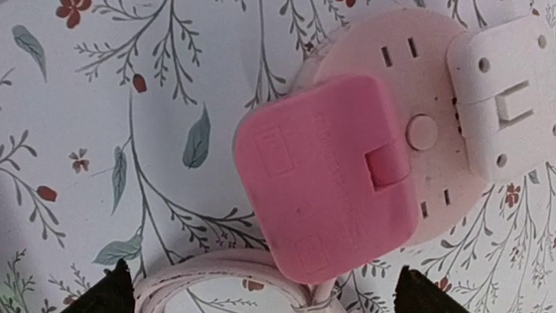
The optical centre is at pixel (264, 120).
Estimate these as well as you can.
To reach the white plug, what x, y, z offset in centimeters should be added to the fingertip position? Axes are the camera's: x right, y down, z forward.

9.7, -6.0, 1.6

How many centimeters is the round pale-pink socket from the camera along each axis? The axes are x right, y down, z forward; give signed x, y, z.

5.9, -1.7, 12.2

